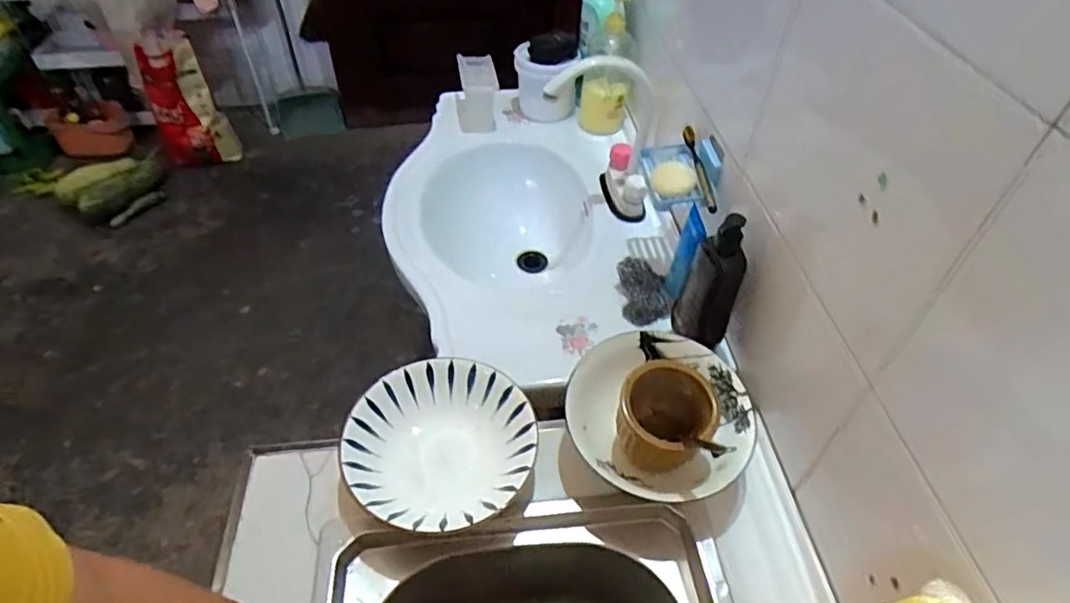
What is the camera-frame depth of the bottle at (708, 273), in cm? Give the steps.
Opposite edges: (744, 217), (689, 339)
Physical size across the line of sight ≈ 16.7 cm
Apparent size = √((744 - 689)² + (339 - 217)²) = 134 px
Focal length ≈ 610 px
Distance = focal length × physical size / apparent size = 610 × 16.7 / 134 = 76.0 cm
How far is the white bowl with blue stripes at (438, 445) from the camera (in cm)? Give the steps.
Opposite edges: (339, 445), (538, 445)
Physical size across the line of sight ≈ 21.7 cm
Apparent size = 538 - 339 = 199 px
Distance = focal length × physical size / apparent size = 610 × 21.7 / 199 = 66.5 cm
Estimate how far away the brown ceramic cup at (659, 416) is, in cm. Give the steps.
Opposite edges: (665, 359), (665, 473)
Physical size across the line of sight ≈ 12.0 cm
Apparent size = 473 - 359 = 114 px
Distance = focal length × physical size / apparent size = 610 × 12.0 / 114 = 64.2 cm
